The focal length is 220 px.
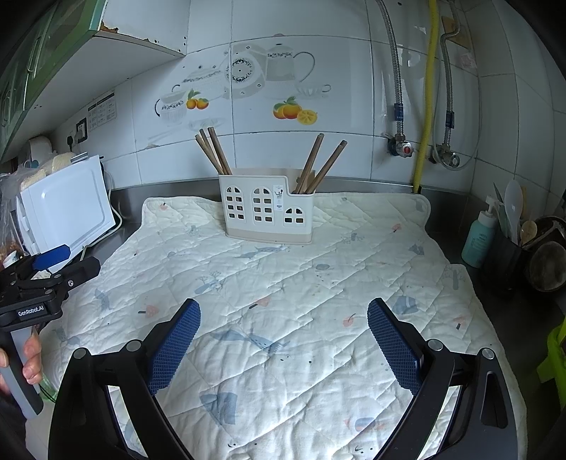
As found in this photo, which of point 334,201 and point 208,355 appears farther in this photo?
point 334,201

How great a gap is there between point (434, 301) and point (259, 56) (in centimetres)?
60.5

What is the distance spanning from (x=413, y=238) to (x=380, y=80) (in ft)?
1.25

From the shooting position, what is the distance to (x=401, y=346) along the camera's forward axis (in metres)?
0.07

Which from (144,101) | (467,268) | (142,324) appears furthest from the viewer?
(144,101)

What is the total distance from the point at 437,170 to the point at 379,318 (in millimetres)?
535

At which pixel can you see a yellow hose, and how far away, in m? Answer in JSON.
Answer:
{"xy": [428, 106], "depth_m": 0.332}

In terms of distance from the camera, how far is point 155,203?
1.786 feet

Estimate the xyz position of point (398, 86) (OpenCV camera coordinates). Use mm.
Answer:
(249, -329, 327)

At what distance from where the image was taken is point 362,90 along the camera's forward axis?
0.38 meters

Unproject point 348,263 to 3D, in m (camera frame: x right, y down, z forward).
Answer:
(0.120, 0.042, 0.381)

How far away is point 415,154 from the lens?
1.404 ft

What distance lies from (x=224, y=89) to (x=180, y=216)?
0.35 meters

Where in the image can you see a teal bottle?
(478, 237)

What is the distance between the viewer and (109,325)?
24.0cm

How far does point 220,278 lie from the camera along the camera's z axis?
1.159 ft

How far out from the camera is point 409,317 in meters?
0.26

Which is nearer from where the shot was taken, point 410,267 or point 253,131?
point 410,267

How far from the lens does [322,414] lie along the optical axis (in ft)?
0.53

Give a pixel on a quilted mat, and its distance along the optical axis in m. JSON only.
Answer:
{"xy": [283, 301], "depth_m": 0.307}

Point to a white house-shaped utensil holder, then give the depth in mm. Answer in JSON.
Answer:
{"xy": [268, 209], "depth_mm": 421}
